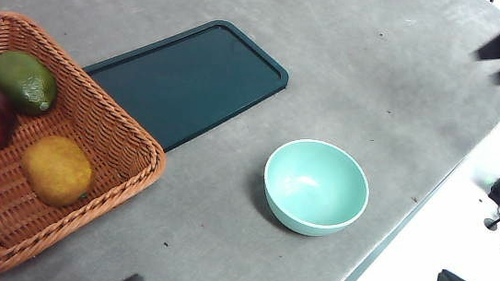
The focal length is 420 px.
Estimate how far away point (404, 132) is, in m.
0.626
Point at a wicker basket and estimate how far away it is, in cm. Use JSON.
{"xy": [130, 146], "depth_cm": 43.5}
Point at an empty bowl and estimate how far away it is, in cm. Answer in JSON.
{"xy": [315, 188], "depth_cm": 51.5}
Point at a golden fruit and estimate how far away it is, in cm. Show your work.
Position in the image: (55, 169)
Edge pixels: (40, 139), (76, 201)
Size in pixels = sqrt((76 - 40)^2 + (201 - 139)^2) = 72 px
Actual size ≈ 6.8 cm
Depth = focal length * actual size / size in pixels = 420 * 6.8 / 72 = 39.7 cm
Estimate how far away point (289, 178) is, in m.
0.517
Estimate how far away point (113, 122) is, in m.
0.438
